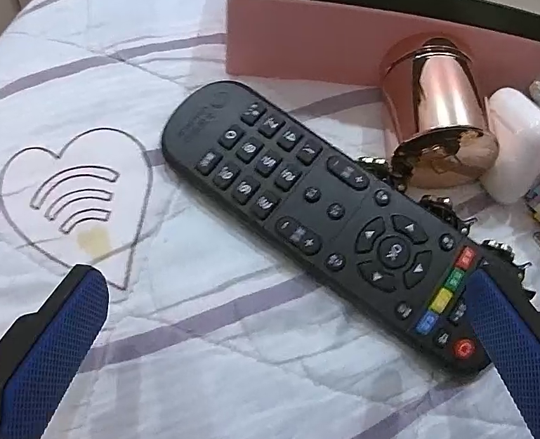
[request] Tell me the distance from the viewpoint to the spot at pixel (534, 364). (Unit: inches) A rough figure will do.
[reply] 3 inches
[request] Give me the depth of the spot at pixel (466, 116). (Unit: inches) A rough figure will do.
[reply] 6 inches
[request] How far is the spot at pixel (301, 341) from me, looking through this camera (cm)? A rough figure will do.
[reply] 14 centimeters
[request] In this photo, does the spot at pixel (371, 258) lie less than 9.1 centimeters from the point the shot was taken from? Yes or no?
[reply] no
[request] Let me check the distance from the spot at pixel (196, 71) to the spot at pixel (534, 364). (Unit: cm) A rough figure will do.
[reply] 17 centimeters
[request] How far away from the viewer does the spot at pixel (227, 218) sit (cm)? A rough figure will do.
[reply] 16 centimeters
